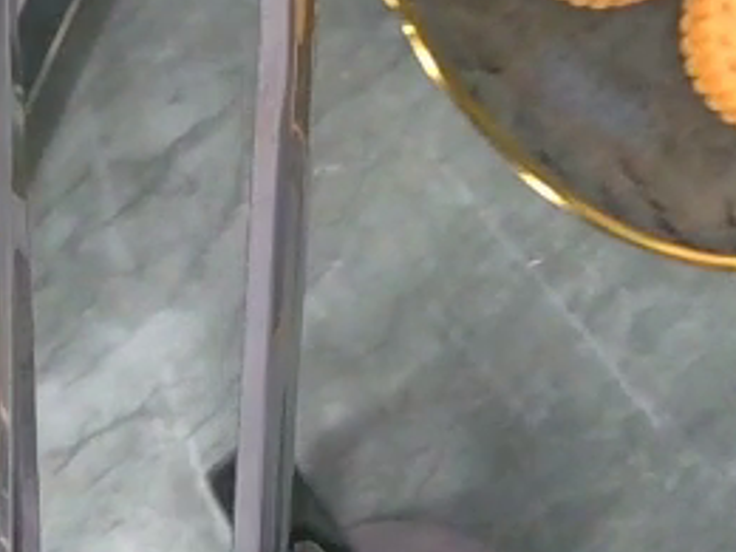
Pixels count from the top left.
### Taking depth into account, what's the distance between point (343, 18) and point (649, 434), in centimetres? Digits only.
12.2

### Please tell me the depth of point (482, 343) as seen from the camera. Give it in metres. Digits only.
0.293

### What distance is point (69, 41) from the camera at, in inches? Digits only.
10.6

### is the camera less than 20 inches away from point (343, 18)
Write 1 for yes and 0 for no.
1

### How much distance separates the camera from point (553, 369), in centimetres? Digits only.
29.7

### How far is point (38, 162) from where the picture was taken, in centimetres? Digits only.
26.9

